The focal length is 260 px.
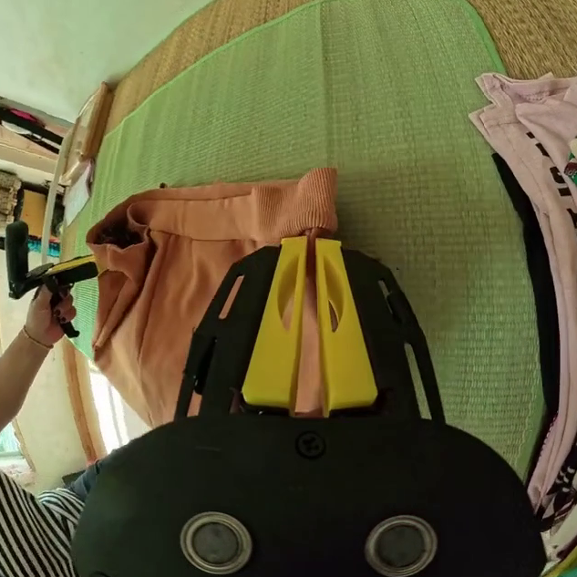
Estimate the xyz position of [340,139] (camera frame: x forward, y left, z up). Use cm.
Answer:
(24.3, -5.5, 16.1)

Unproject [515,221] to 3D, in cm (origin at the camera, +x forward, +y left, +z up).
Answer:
(16.1, -19.7, 5.0)

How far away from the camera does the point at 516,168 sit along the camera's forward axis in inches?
5.57

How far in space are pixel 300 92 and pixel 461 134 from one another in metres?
0.209

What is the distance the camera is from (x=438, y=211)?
198mm

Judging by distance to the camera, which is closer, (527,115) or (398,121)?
(527,115)

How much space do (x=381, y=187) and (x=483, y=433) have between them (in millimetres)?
261

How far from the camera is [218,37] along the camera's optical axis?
365mm

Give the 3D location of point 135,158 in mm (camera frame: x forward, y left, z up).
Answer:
(507, 382, 297)

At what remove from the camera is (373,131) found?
22.4 cm

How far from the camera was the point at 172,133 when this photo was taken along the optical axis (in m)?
0.423

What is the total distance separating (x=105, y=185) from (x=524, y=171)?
0.912m

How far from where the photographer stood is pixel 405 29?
0.186 m

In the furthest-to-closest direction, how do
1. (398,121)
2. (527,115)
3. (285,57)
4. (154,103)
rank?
1. (154,103)
2. (285,57)
3. (398,121)
4. (527,115)

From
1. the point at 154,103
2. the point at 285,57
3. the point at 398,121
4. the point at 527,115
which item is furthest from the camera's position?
the point at 154,103

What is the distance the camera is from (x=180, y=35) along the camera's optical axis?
0.448m

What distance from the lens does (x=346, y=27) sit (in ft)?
0.736

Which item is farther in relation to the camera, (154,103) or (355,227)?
(154,103)

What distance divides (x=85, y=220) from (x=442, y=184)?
100.3cm

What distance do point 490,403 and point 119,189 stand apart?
31.48 inches

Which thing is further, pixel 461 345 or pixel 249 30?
pixel 249 30

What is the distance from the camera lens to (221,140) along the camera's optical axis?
1.134 feet

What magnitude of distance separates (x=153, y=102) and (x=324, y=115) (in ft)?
1.701
